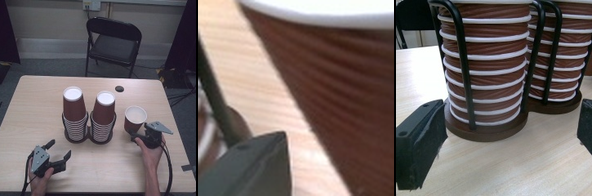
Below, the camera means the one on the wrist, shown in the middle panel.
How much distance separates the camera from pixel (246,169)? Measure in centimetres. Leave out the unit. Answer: 8.6
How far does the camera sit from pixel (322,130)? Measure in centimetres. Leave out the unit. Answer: 9.1
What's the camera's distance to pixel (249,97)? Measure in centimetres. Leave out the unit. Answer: 24.6
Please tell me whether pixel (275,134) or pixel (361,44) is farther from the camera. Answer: pixel (275,134)
